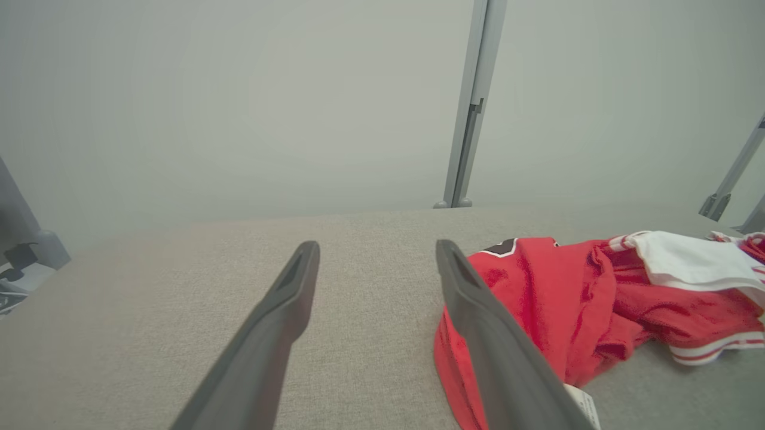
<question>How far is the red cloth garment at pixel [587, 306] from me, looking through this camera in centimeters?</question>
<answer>24.4 centimetres</answer>
